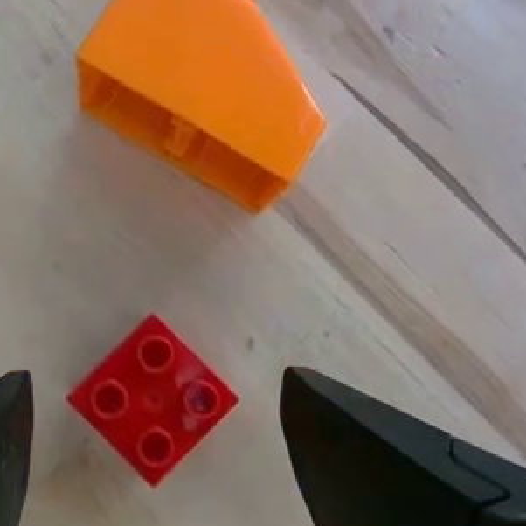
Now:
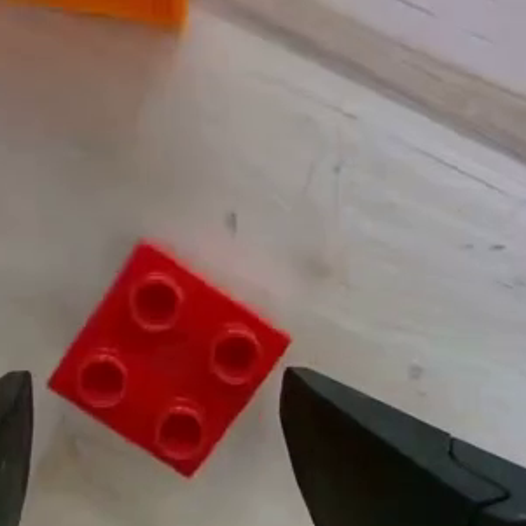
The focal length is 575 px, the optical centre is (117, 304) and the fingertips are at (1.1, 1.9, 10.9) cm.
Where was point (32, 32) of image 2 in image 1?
[163, 180]
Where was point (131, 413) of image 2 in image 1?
[123, 428]
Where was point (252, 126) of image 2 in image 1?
[282, 289]
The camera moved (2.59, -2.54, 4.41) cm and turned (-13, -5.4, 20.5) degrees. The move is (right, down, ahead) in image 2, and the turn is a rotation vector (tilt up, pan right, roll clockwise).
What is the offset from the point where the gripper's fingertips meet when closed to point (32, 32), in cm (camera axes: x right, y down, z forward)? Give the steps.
In image 1: (163, 180)
Lens distortion: small
Corrected for the turn = (163, 180) rotated by (13, 5.4, -20.5) degrees = (148, 15)
Parallax in x = 148 − 32 = 116 px
Pixels from centre = 148 − 117 = 31 px
Depth = (focal length × move right − pixels from centre × move ahead) ÷ parallax = (575 × 2.59 − 31 × 4.41) ÷ 116 = (1489.25 − 136.71) ÷ 116 = 1352.54 ÷ 116 = 11.7 cm
Right of the camera = (x − centre x) × depth ÷ focal length = (32 − 117) × 11.7 ÷ 575 = -1.7 cm
Down from the camera = (y − centre y) × depth ÷ focal length = (32 − 304) × 11.7 ÷ 575 = -5.5 cm
Offset = (right, down, depth) − fingertips = (-1.7, -5.5, 11.7) − (1.1, 1.9, 10.9) = (-2.8, -7.4, 0.8) cm
If I closed now, would that point be between the fingertips? no
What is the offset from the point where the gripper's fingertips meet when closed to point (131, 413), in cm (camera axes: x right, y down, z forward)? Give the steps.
In image 1: (123, 428)
Lens distortion: small
Corrected for the turn = (123, 428) rotated by (13, 5.4, -20.5) degrees = (195, 279)
Parallax in y = 279 − 413 = -134 px
Pixels from centre = 279 − 304 = -25 px
Depth = (focal length × move down − pixels from centre × move ahead) ÷ parallax = (575 × (-2.54) − (-25) × 4.41) ÷ (-134) = (-1460.5 − (-110.25)) ÷ (-134) = -1350.25 ÷ (-134) = 10.1 cm
Right of the camera = (x − centre x) × depth ÷ focal length = (131 − 117) × 10.1 ÷ 575 = 0.2 cm
Down from the camera = (y − centre y) × depth ÷ focal length = (413 − 304) × 10.1 ÷ 575 = 1.9 cm
Offset = (right, down, depth) − fingertips = (0.2, 1.9, 10.1) − (1.1, 1.9, 10.9) = (-0.9, 0.0, -0.8) cm
If I closed now, would that point be between the fingertips? yes
